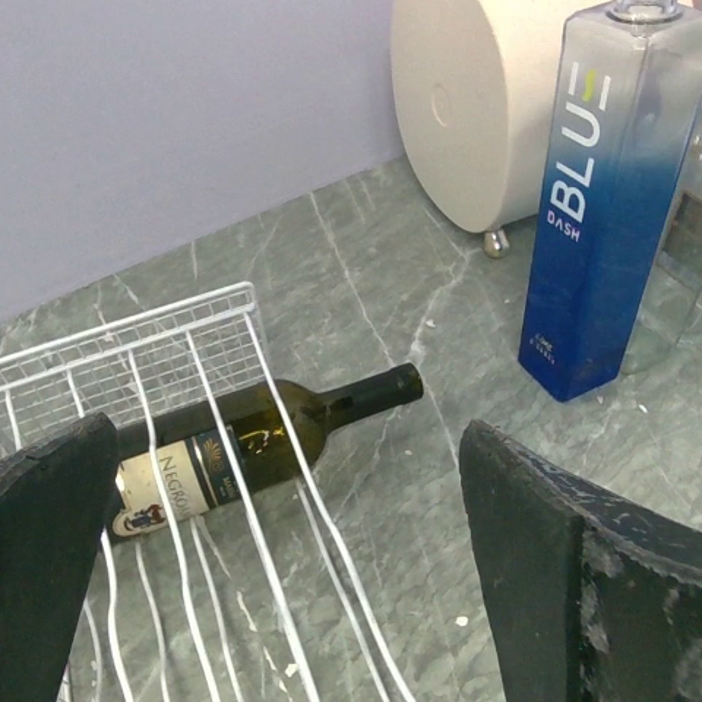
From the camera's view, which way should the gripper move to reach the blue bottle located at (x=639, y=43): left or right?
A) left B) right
B
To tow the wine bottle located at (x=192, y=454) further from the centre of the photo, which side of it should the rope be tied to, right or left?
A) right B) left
B
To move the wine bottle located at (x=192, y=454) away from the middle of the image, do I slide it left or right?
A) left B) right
A
